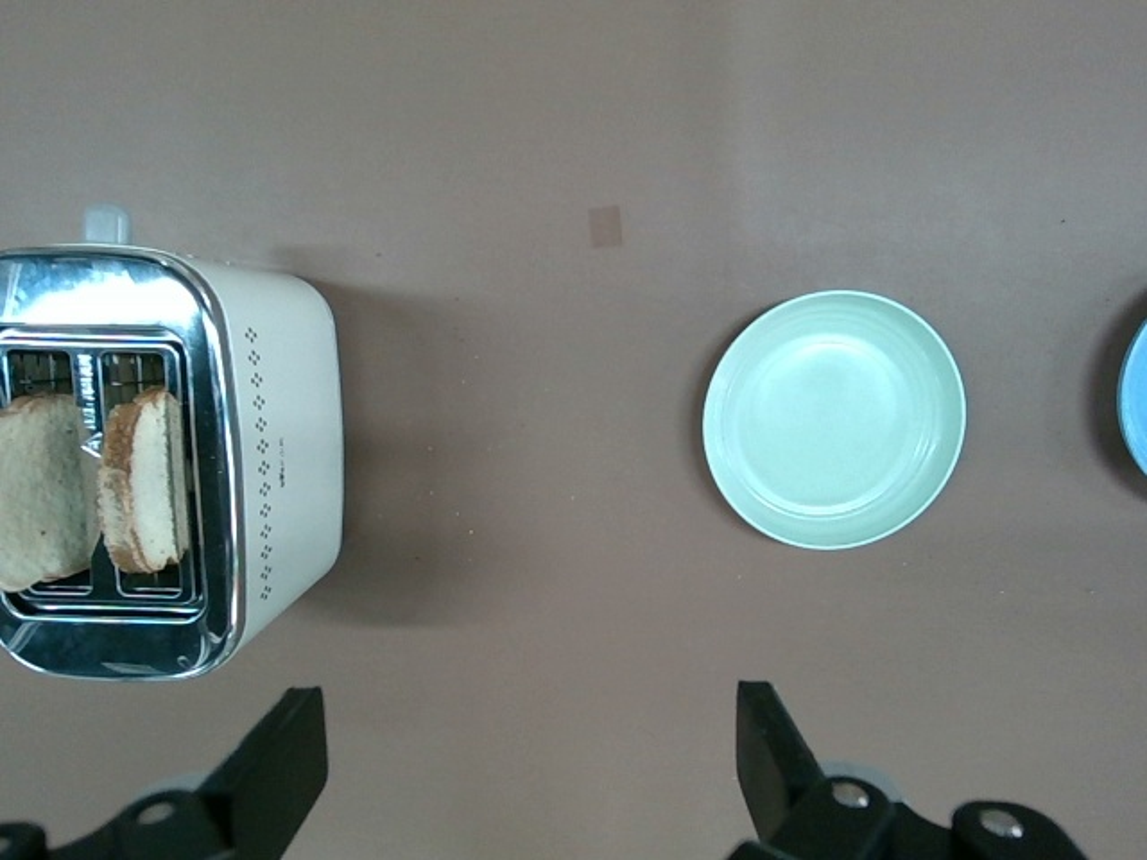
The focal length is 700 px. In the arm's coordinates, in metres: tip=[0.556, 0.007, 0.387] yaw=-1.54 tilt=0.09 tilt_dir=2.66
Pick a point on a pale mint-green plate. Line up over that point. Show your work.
Pale mint-green plate: at (834, 402)
Spot straight below the gripper: (587, 435)
Gap right in the image ≈ 0.192 m
Gap up in the image ≈ 0.024 m
Image right, in the arm's axes = (cos(yaw), sin(yaw)) = (cos(-1.54), sin(-1.54)) = (0.031, -1.000)
Image up, in the arm's axes = (-sin(yaw), cos(yaw)) = (1.000, 0.031)
Move = gap right × image right + gap up × image up = 0.192 × (0.031, -1.000) + 0.024 × (1.000, 0.031) = (0.030, -0.191) m
Target = tip + move = (0.556, 0.007) + (0.030, -0.191) = (0.586, -0.184) m
Distance to move = √(0.030² + (-0.191)²) = 0.193 m
Lined up before the move (within 0.02 m)? 0.193 ≥ 0.02, so no
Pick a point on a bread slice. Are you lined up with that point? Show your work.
Bread slice: at (140, 466)
Spot straight below the gripper: (587, 435)
Gap right in the image ≈ -0.220 m
Gap up in the image ≈ 0.021 m, after correcting for the viewing angle (in raw pixels, the point is below the landing spot)
Image right, in the arm's axes = (cos(yaw), sin(yaw)) = (cos(-1.54), sin(-1.54)) = (0.031, -1.000)
Image up, in the arm's axes = (-sin(yaw), cos(yaw)) = (1.000, 0.031)
Move = gap right × image right + gap up × image up = -0.220 × (0.031, -1.000) + 0.021 × (1.000, 0.031) = (0.014, 0.221) m
Target = tip + move = (0.556, 0.007) + (0.014, 0.221) = (0.570, 0.228) m
Distance to move = √(0.014² + 0.221²) = 0.221 m
Lined up (within 0.02 m)? 0.221 ≥ 0.02, so no
